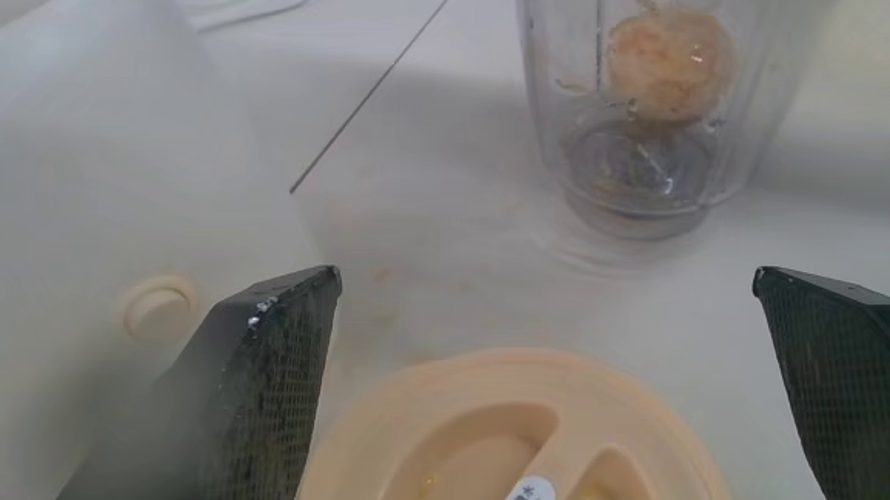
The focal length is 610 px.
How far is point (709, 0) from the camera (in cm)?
17.9
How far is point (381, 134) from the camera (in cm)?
34.1
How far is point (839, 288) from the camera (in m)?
0.08
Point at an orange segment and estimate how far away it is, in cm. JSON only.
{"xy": [670, 63], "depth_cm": 20.0}
